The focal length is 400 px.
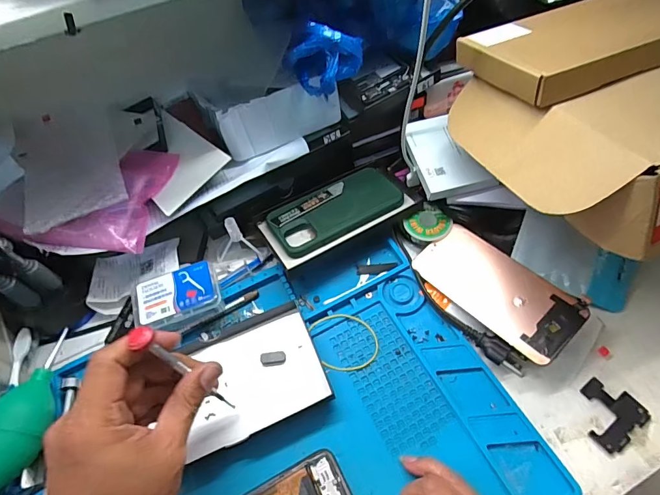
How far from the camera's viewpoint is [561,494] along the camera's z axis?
1.017 feet

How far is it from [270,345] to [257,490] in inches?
4.79

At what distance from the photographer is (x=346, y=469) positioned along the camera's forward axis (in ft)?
1.109

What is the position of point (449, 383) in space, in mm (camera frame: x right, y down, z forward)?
(110, 125, 365)

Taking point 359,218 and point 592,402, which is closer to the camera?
point 592,402

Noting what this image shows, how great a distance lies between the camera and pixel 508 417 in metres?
0.341

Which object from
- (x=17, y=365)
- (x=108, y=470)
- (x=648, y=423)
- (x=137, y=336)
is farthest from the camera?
(x=17, y=365)

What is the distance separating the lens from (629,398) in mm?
339

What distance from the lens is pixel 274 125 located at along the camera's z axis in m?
0.431

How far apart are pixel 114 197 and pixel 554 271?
0.431 m

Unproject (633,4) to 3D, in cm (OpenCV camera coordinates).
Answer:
(33.6, -26.8, 43.0)

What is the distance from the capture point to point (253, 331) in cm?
40.9

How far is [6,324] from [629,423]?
1.926ft

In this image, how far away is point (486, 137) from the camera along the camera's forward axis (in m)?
0.363

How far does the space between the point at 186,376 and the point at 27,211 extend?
0.231 m

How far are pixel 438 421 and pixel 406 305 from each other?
11.4cm

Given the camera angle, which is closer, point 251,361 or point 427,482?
point 427,482

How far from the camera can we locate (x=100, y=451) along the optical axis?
0.238 metres

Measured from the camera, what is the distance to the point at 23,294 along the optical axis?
37.8 cm

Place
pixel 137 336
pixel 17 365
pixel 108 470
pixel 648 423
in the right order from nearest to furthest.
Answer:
pixel 108 470
pixel 137 336
pixel 648 423
pixel 17 365

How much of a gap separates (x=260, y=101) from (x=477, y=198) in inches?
9.62

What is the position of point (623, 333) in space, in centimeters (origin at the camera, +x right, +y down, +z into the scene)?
(28.4, 8.3, 37.7)

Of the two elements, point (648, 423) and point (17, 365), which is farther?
point (17, 365)
